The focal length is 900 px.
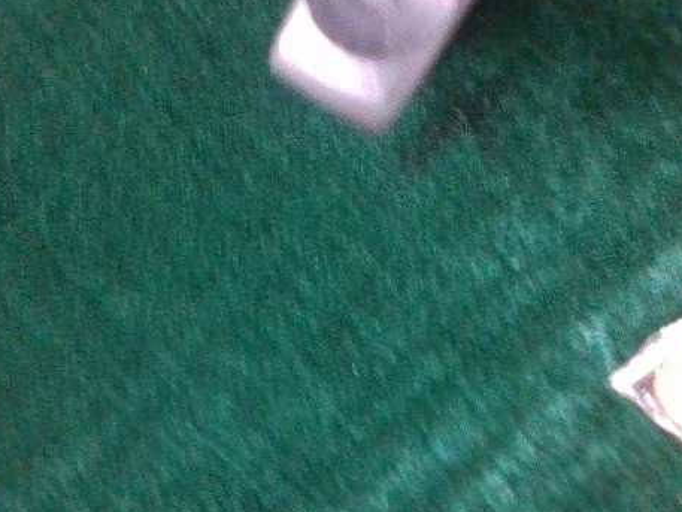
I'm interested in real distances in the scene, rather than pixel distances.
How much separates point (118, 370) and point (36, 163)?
0.078m

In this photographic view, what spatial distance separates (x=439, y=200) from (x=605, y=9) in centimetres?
7.5

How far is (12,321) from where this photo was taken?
0.320 m

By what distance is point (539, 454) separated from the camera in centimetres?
30.4

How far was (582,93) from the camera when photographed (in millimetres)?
281

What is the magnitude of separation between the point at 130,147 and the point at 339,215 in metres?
0.076

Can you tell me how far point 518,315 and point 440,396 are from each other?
3.7cm

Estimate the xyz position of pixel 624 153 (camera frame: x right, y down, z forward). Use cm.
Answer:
(8.6, -3.2, 28.1)

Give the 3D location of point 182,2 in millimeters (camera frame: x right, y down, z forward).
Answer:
(-52, -84, 296)

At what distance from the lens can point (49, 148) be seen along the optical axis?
0.310 meters

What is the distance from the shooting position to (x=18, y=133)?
1.019ft

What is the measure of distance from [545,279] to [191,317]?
0.119 meters

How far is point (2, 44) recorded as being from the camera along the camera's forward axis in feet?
1.002

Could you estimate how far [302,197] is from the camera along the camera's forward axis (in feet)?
0.987

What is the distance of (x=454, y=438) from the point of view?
30.7 centimetres

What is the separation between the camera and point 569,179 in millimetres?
285

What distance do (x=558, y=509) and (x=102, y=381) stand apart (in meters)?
0.161

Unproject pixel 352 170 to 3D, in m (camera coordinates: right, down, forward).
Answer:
(0.004, -0.028, 0.297)
